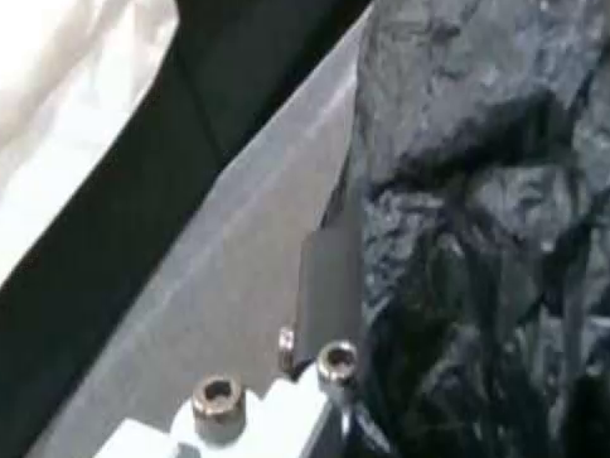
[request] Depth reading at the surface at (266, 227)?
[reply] 50.7 centimetres
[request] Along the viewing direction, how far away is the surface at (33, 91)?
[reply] 30.3 centimetres
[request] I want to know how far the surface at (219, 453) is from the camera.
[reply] 9.3 centimetres
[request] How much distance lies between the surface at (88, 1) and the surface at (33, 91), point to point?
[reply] 4.4 centimetres
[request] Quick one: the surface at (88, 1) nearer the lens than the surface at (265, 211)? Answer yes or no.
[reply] Yes
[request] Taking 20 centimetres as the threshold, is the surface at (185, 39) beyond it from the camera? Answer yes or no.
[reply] Yes
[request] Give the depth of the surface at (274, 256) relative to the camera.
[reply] 51.7 centimetres
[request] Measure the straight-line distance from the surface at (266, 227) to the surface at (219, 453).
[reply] 41.5 centimetres
